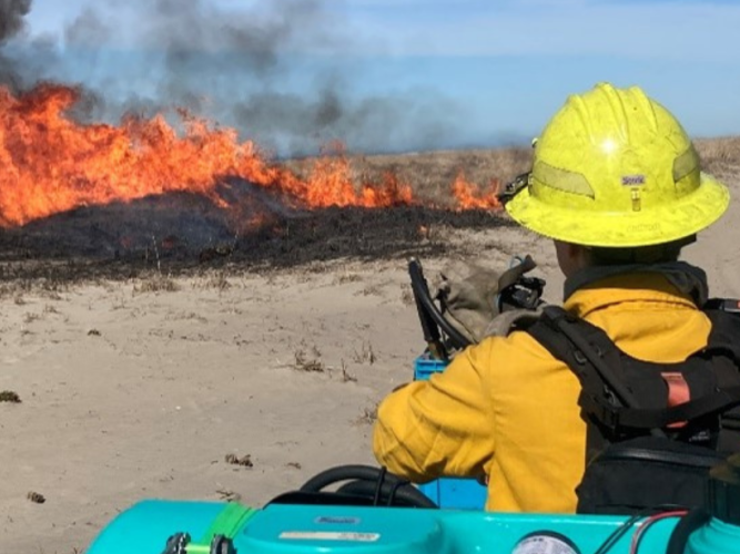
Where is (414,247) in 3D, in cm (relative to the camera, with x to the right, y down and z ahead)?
(54, -36, 1728)

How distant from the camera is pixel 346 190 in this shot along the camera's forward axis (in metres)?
24.4

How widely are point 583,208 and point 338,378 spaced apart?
7090 millimetres

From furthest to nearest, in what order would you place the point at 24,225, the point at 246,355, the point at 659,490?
the point at 24,225 → the point at 246,355 → the point at 659,490

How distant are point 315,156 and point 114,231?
837 centimetres

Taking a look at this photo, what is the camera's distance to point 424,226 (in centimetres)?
1973

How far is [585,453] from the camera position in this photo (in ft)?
7.80

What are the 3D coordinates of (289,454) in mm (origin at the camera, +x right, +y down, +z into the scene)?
(-434, 955, 7539)

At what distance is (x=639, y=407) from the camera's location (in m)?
2.26

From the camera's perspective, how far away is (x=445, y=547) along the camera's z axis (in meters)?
1.72

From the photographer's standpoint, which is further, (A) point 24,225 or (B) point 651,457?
(A) point 24,225

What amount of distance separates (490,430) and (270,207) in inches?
793

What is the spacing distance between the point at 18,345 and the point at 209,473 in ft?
12.8

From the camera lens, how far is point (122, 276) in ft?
49.3

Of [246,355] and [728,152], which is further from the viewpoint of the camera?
[728,152]

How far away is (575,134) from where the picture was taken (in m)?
2.61

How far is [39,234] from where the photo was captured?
65.7ft

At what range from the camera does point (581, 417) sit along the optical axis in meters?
2.36

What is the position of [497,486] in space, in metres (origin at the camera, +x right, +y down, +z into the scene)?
(0.22, 0.37, 2.47)

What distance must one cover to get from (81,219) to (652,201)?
1886cm

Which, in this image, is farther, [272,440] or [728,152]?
[728,152]

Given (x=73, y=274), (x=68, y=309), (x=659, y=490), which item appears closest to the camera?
(x=659, y=490)

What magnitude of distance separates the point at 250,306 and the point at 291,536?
11.3 metres
